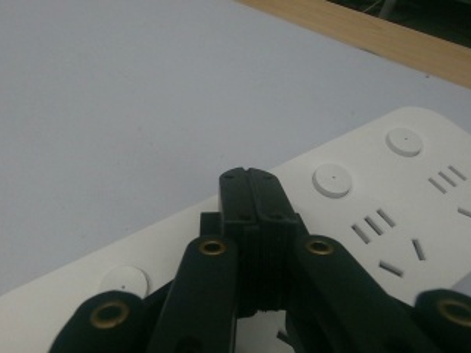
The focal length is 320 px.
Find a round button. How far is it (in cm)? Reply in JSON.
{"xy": [330, 177], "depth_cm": 12.2}
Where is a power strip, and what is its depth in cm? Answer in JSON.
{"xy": [402, 189], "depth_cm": 12.2}
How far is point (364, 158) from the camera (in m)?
0.131
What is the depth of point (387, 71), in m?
0.217
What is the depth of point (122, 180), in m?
0.158
